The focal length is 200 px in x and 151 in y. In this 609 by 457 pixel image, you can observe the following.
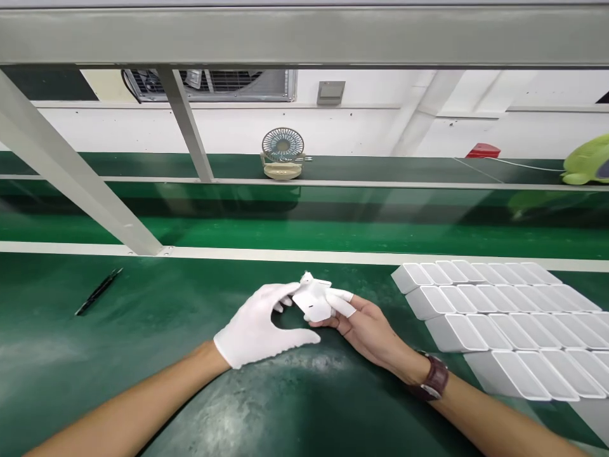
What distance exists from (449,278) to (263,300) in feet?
1.10

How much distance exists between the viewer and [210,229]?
51.4 centimetres

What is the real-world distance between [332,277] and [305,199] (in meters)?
0.61

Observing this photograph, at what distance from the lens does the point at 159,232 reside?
489 millimetres

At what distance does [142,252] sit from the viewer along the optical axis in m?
0.41

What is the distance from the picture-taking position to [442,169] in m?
1.31

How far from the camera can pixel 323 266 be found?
0.44 meters

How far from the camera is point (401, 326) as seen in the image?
35.8 cm

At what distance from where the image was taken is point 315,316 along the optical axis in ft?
0.93

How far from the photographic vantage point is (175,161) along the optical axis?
107.0 centimetres

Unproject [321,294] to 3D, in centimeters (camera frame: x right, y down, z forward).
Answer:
(2.5, 13.2, 30.6)

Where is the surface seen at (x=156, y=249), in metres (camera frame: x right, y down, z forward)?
(-0.349, 0.065, 0.426)

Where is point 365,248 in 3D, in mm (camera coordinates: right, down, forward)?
(147, 66, 512)

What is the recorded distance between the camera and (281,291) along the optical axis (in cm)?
28.9
